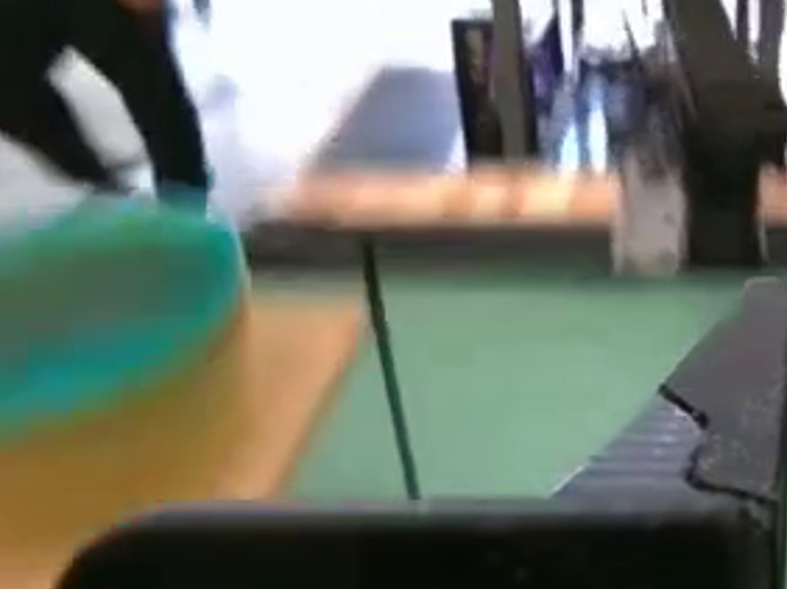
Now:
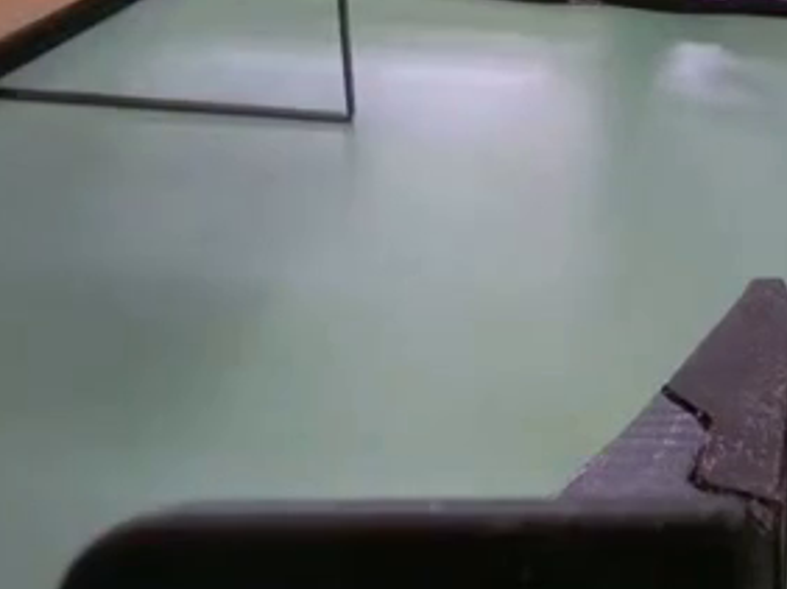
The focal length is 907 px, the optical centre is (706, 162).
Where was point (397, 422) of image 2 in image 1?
out of view
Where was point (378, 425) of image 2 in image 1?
out of view
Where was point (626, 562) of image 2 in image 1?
on the gripper
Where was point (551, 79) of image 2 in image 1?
hidden
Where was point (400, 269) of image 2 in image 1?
out of view
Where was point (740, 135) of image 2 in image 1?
out of view
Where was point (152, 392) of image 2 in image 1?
out of view
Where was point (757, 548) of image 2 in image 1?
on the gripper
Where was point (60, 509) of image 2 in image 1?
out of view
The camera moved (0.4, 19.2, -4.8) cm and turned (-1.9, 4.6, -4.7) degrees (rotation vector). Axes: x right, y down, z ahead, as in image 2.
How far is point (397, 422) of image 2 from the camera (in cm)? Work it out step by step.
In image 1: out of view, so can't triangulate
Estimated depth ≈ 29.7 cm
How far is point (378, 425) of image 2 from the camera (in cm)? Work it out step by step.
In image 1: out of view, so can't triangulate
Estimated depth ≈ 29.5 cm
